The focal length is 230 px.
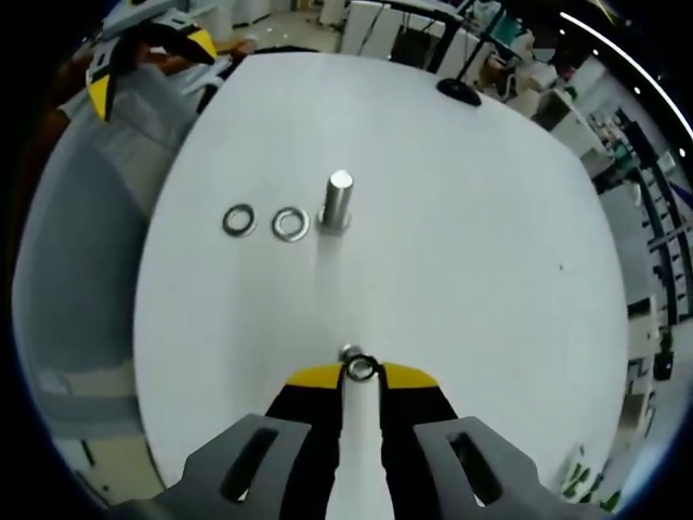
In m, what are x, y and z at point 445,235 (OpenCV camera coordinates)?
(0.098, -0.030, 0.234)

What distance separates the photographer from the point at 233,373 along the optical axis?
15.8cm

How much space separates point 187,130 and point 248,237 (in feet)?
0.752

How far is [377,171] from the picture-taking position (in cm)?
24.4

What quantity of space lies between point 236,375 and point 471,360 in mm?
221

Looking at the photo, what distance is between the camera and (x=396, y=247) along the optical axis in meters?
0.218

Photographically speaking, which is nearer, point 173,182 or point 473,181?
point 173,182

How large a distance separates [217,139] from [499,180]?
40.9 cm

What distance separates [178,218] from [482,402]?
1.245ft

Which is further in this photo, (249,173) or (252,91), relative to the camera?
(252,91)

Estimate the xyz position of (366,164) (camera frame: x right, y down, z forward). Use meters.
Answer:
(0.013, -0.114, 0.245)

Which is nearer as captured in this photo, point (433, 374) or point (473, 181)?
point (433, 374)

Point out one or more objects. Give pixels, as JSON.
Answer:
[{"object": "small washer", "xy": [361, 369]}]

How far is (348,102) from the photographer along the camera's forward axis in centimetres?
28.0

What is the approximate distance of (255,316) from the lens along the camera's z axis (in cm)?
17.7

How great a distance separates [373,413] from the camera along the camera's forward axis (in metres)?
0.168

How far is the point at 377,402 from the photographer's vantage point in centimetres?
17.1

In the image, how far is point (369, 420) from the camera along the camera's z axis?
0.542ft
